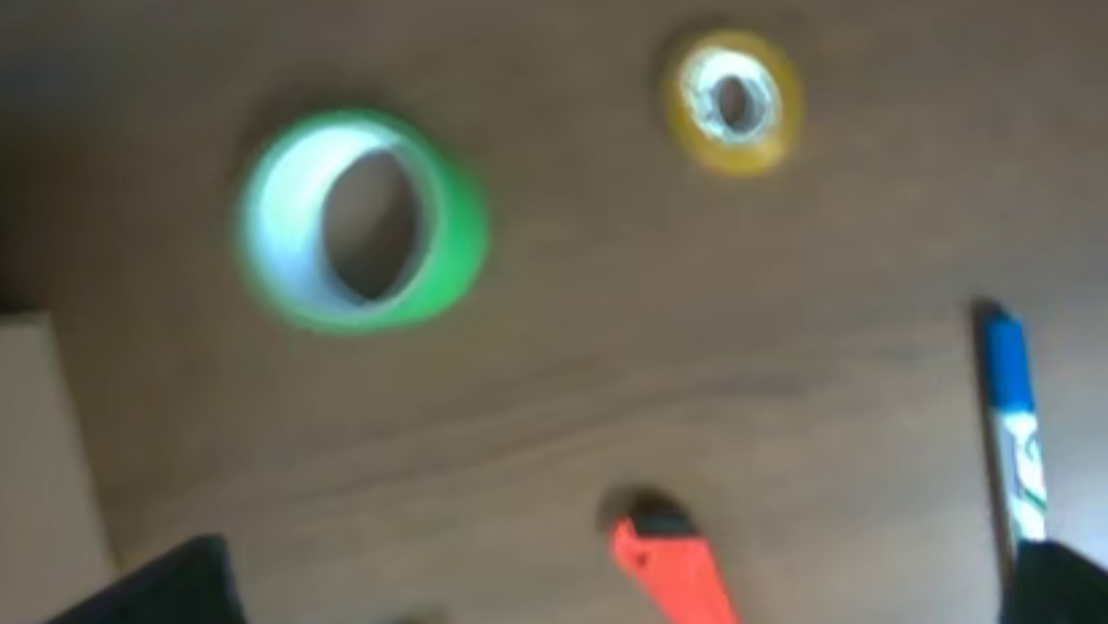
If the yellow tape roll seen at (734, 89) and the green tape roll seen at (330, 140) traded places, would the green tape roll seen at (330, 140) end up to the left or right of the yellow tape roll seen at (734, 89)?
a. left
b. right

b

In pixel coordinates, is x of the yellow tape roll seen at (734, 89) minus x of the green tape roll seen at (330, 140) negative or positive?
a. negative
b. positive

b

